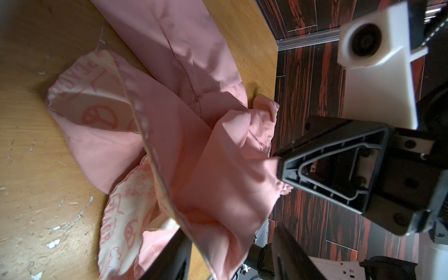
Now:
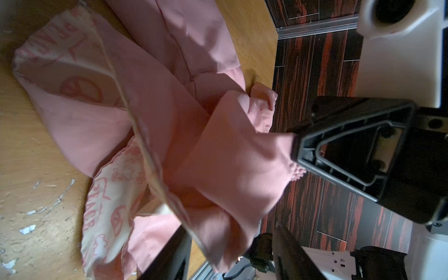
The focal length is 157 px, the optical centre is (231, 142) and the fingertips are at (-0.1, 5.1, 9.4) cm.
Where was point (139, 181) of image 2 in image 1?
[150, 196]
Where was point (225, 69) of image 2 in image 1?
[227, 86]
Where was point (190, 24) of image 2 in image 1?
[195, 50]
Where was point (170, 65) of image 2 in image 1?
[177, 89]
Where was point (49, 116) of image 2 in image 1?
[74, 143]
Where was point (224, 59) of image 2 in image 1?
[226, 77]
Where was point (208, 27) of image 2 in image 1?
[211, 49]
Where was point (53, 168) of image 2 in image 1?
[75, 187]
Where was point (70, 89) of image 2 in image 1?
[90, 116]
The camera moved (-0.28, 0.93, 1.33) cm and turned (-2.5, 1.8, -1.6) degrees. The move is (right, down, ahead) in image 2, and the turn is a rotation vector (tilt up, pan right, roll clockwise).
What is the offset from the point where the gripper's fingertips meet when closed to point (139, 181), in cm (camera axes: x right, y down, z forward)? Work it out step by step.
Match in image 1: (150, 196)
Lens distortion: small
With the camera's turn undone = (150, 196) rotated by (2.5, -1.8, 1.6) degrees = (143, 187)
Parallax in y = 187 - 181 = 6 px, too small to triangulate
Estimated depth ≈ 19.1 cm
Right of the camera ≈ -11.2 cm
Down from the camera ≈ 4.4 cm
From the fingertips = (right, down, depth) - fingertips = (-11.2, 4.4, 19.1) - (-0.1, 5.1, 9.4) = (-11.1, -0.7, 9.7) cm
Would closing now pinch that exact spot? no
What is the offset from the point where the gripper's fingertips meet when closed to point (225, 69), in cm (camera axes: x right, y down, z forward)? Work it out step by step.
Match in image 1: (227, 86)
Lens distortion: small
With the camera's turn undone = (227, 86) rotated by (2.5, -1.8, 1.6) degrees = (224, 78)
Parallax in y = 78 - 69 = 9 px, too small to triangulate
Estimated depth ≈ 28.8 cm
Right of the camera ≈ -1.1 cm
Down from the camera ≈ -12.5 cm
From the fingertips = (right, down, depth) - fingertips = (-1.1, -12.5, 28.8) - (-0.1, 5.1, 9.4) = (-1.0, -17.6, 19.4) cm
Would closing now pinch that exact spot? no
